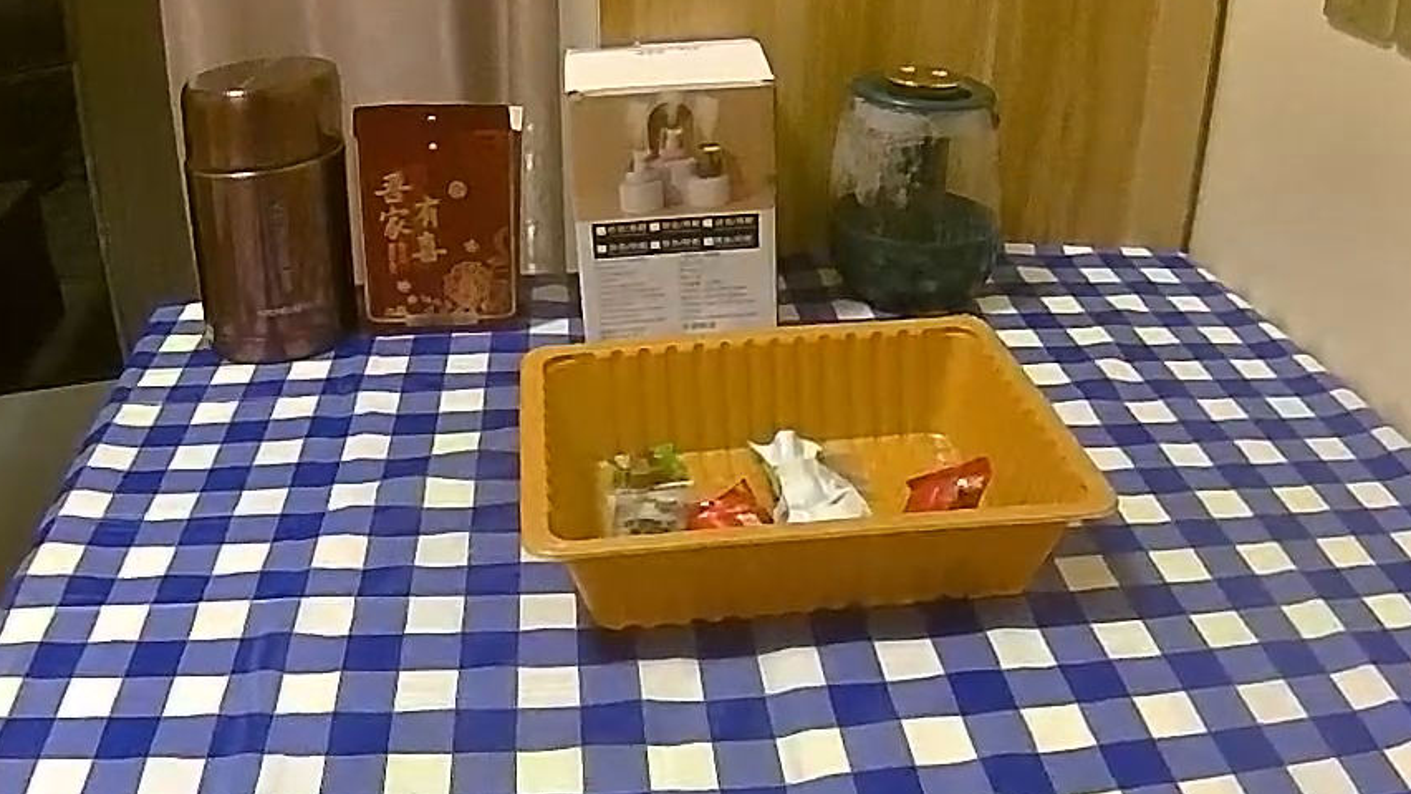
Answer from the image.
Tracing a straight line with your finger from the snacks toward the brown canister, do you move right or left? left
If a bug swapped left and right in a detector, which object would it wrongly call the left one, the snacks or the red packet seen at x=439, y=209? the snacks
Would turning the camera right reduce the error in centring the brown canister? no
